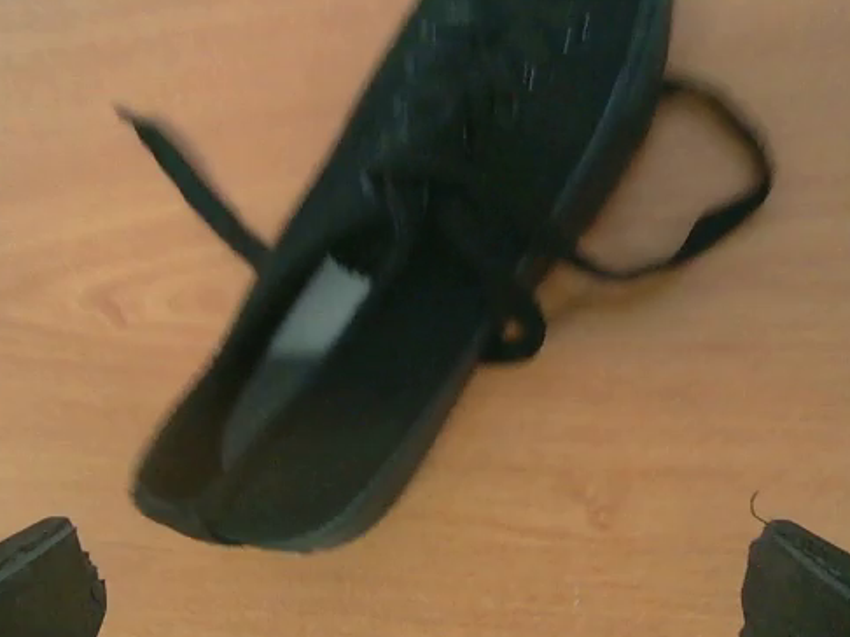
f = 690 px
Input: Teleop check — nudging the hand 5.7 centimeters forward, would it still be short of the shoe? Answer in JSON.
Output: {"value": true}
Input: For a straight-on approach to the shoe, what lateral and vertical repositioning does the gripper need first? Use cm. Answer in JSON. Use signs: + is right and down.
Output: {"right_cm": 2, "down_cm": -4}
